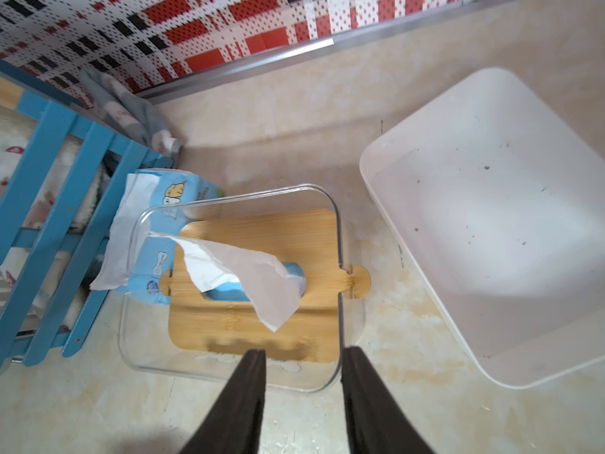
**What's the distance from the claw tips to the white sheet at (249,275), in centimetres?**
Around 7.7 cm to the white sheet at (249,275).

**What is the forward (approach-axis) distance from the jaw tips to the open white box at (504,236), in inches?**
It's 4.9 in.

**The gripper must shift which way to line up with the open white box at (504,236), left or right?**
I'd say right.

